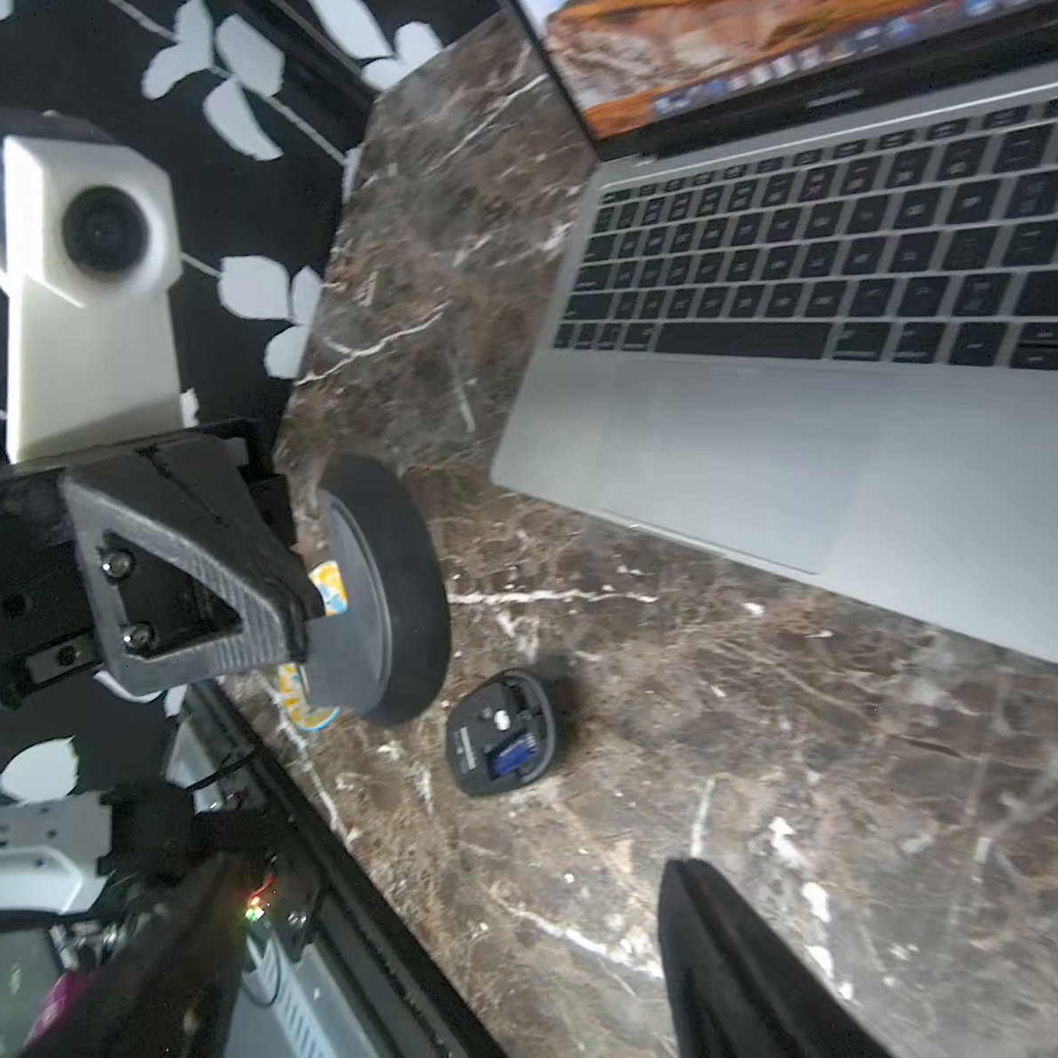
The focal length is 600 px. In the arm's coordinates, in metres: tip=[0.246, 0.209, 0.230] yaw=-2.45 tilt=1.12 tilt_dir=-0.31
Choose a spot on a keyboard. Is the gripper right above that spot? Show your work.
Keyboard: pixel (994, 237)
Going straight down, the gripper lands at: (873, 844)
Gap right in the image ≈ 0.093 m
Gap up in the image ≈ 0.210 m
Image right, in the arm's axes = (cos(yaw), sin(yaw)) = (cos(-2.45), sin(-2.45)) = (-0.770, -0.638)
Image up, in the arm's axes = (-sin(yaw), cos(yaw)) = (0.638, -0.770)
Move = gap right · image right + gap up · image up = 0.093 · (-0.770, -0.638) + 0.210 · (0.638, -0.770) = (0.062, -0.221) m
New position = tip + move = (0.246, 0.209) + (0.062, -0.221) = (0.308, -0.012) m
Length of the move = √(0.062² + (-0.221)²) = 0.230 m
Lined up (within 0.02 m)? 0.230 ≥ 0.02, so no
